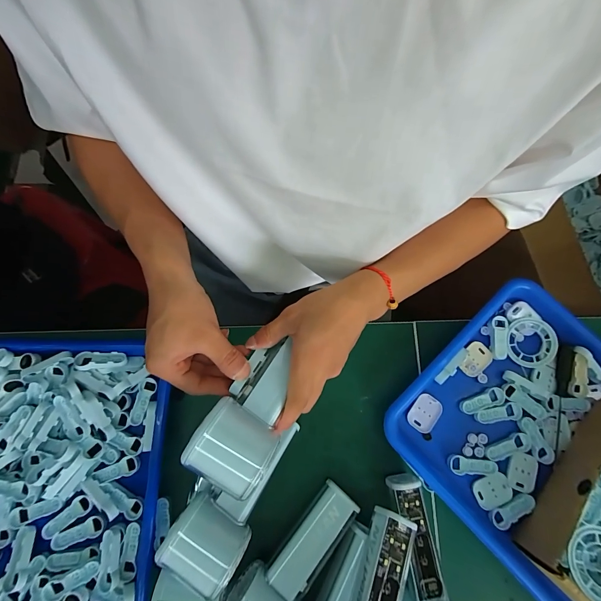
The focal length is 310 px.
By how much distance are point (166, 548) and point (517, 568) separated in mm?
321

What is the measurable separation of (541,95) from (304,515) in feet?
1.220

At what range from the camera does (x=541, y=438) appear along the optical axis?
34.1 centimetres

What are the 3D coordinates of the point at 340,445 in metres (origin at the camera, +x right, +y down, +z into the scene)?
(0.044, 0.159, 0.340)

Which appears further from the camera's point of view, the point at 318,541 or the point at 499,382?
the point at 499,382

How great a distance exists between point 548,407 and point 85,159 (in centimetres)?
54.6

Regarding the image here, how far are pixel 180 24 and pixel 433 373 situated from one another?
1.172ft

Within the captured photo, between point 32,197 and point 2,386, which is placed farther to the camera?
point 32,197

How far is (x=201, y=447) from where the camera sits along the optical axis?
0.219m

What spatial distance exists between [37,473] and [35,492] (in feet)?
0.058

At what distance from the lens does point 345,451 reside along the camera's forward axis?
33.7 centimetres

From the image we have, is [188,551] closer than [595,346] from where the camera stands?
Yes

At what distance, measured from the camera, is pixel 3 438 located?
30.4 cm

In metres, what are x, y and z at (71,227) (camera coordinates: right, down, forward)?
(-0.532, -0.169, 0.724)

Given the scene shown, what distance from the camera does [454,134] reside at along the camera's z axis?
179mm

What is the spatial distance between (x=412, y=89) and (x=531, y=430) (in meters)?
0.368

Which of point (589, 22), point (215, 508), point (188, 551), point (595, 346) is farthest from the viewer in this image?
point (595, 346)

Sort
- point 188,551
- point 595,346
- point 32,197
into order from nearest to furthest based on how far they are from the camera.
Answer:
point 188,551
point 595,346
point 32,197

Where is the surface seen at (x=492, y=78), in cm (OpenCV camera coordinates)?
(9.2, -10.7, 15.2)

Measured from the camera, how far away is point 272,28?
0.515ft

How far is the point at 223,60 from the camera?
0.564ft

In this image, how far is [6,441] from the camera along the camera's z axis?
30.5cm

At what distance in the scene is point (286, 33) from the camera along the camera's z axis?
0.516ft
